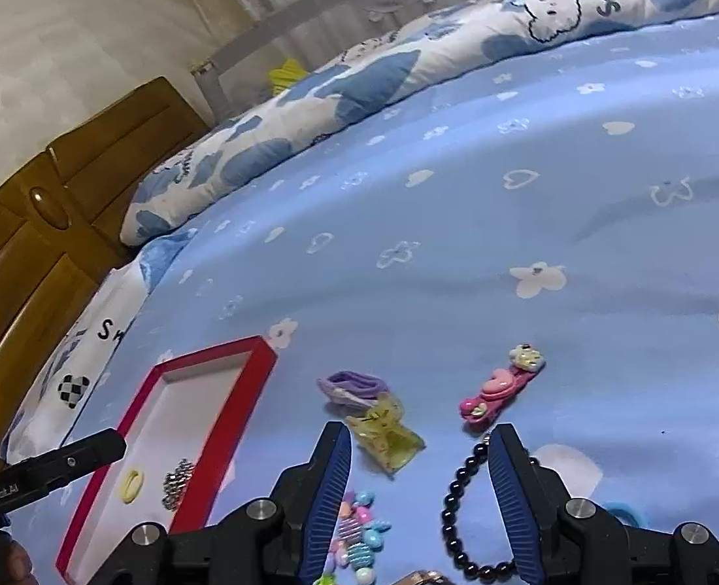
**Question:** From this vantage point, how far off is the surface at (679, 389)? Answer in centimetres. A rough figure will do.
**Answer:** around 14 cm

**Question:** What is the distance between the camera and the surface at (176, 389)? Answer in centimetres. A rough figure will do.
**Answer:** around 43 cm

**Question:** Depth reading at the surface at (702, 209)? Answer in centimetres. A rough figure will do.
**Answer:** around 21 cm

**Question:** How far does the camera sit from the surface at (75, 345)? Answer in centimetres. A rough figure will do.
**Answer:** around 78 cm

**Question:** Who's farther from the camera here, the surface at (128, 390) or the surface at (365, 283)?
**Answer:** the surface at (128, 390)

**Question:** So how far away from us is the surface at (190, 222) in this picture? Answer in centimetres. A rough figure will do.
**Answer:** around 107 cm

